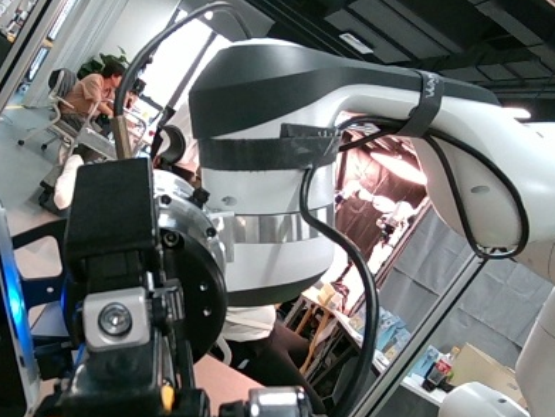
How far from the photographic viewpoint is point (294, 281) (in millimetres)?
401

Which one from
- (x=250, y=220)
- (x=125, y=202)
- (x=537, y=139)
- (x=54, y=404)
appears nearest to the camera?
(x=54, y=404)

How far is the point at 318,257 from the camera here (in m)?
0.405

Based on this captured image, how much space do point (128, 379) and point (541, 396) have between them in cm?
66.4

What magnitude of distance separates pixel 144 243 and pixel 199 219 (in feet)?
0.498

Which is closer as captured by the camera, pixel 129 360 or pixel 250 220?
pixel 129 360

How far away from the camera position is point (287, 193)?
1.282 feet

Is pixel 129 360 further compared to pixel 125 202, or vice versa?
pixel 125 202

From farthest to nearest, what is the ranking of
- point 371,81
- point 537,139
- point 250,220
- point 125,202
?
point 537,139 → point 371,81 → point 250,220 → point 125,202

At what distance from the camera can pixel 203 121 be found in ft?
1.294

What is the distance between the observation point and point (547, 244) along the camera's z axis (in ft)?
1.877

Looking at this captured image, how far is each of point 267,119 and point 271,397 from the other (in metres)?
0.271

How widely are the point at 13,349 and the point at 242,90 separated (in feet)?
0.777

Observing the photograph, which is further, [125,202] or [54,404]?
[125,202]

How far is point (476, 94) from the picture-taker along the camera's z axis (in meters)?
0.466

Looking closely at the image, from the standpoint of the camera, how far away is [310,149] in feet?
1.267

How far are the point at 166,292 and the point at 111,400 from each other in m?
0.041

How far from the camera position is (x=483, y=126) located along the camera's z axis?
46.2 cm

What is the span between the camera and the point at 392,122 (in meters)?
0.447

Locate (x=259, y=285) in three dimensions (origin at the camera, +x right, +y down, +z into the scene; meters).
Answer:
(-0.014, 0.056, 0.396)

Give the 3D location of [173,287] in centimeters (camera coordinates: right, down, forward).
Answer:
(-3.2, 2.5, 16.9)

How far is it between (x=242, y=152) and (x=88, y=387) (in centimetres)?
27.8

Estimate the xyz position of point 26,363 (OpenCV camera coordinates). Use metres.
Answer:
(-0.100, 0.062, 0.207)
